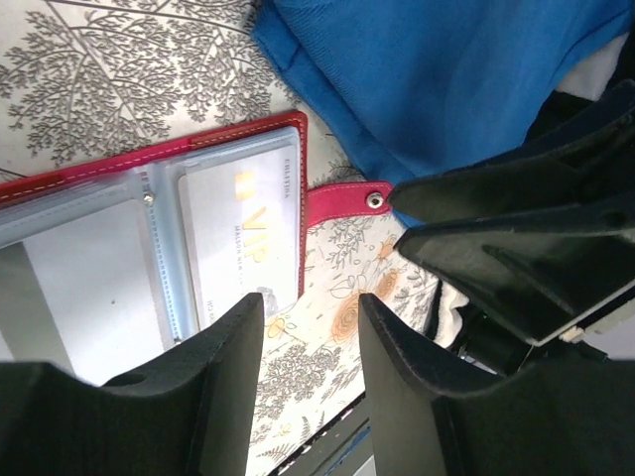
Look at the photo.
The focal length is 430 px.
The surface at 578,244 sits 17.0 centimetres from the camera.
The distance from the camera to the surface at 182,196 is 15.5 centimetres.
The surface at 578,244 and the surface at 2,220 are 19.8 centimetres apart.
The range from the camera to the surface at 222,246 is 18.0 centimetres.
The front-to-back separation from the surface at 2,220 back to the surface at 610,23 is 21.7 centimetres.
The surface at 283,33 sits 15.6 centimetres from the camera.
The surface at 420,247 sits 17.8 centimetres from the camera.
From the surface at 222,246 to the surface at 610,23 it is 35.4 centimetres.
